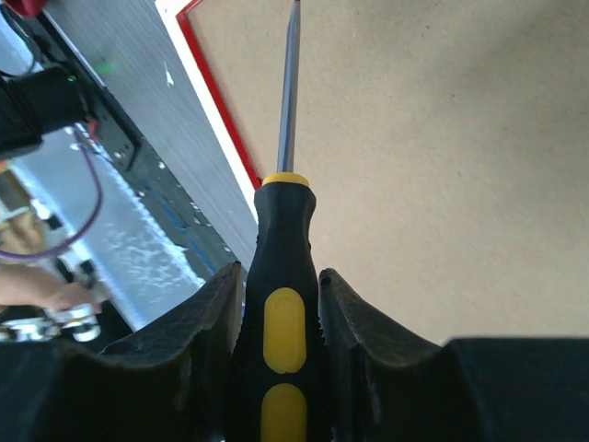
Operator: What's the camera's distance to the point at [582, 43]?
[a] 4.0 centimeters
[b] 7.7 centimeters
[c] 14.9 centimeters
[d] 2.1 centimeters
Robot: [c] 14.9 centimeters
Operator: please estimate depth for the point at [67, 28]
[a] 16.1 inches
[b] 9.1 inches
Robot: [a] 16.1 inches
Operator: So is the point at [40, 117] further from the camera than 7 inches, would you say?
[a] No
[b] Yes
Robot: [b] Yes
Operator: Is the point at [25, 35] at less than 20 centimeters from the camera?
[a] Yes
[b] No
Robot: [b] No
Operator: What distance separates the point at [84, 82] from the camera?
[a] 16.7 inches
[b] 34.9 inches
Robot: [a] 16.7 inches
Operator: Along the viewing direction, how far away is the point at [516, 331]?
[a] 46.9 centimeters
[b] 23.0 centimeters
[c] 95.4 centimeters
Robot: [b] 23.0 centimeters
